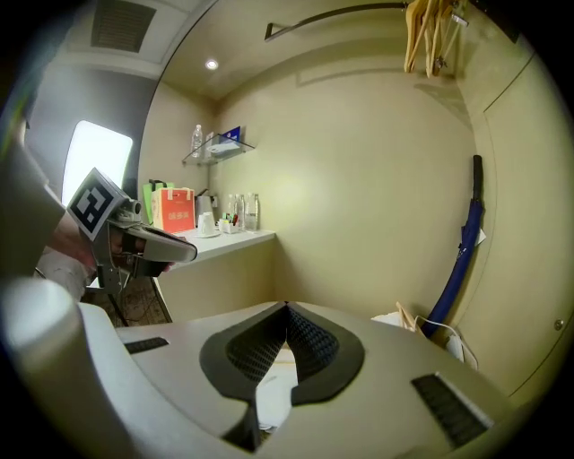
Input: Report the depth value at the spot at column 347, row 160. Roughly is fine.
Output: about 49 cm
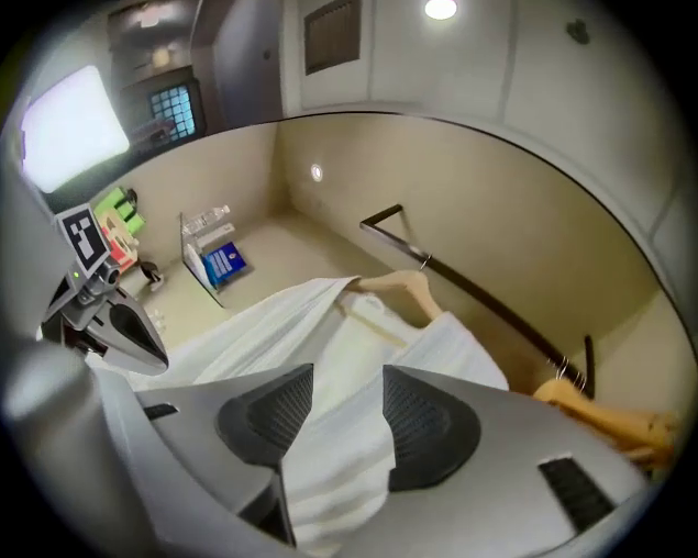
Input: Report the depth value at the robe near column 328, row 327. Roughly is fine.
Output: about 30 cm
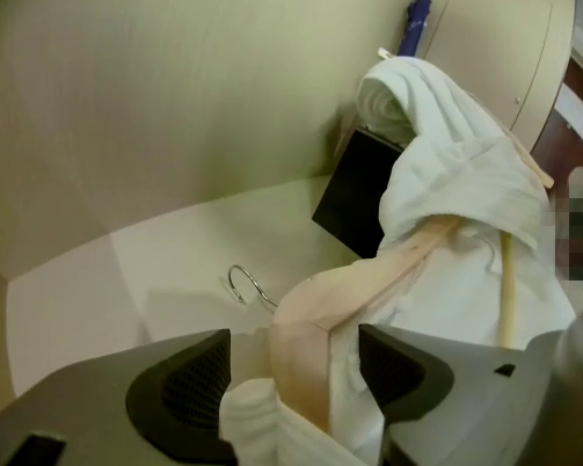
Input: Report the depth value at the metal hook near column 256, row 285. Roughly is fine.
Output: about 23 cm
